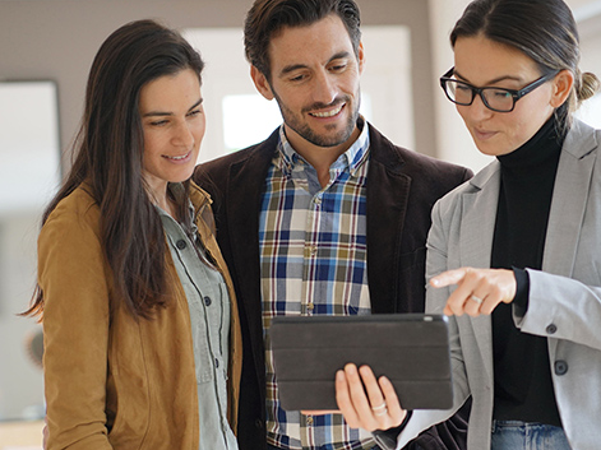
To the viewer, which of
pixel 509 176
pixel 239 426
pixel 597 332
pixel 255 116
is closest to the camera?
pixel 597 332

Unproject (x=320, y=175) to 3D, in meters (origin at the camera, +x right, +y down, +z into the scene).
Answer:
(0.04, -0.11, 1.94)

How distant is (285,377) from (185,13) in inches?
140

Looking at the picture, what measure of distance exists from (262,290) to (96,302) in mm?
486

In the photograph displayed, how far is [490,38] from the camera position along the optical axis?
1457mm

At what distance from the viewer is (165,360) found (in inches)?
60.4

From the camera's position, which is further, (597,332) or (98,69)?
(98,69)

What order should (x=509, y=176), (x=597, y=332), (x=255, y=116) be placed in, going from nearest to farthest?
1. (x=597, y=332)
2. (x=509, y=176)
3. (x=255, y=116)

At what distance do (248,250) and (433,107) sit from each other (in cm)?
316

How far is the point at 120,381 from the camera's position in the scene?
150cm

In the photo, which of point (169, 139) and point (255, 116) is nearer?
point (169, 139)

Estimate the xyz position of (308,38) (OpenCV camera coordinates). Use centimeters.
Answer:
(2, -39, 186)

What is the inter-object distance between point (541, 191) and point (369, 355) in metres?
0.45

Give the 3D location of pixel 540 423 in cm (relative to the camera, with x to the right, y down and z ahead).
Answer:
(38, 32, 141)

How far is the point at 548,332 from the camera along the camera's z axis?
4.22 feet

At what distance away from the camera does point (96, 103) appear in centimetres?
157

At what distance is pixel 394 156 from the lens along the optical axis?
1929 mm

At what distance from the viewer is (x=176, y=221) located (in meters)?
1.74

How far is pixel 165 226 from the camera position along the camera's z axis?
5.45 ft

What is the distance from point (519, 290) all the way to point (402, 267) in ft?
1.79

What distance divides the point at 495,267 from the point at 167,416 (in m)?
0.61

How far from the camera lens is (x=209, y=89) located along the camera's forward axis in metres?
4.60

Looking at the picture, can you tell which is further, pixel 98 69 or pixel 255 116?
pixel 255 116
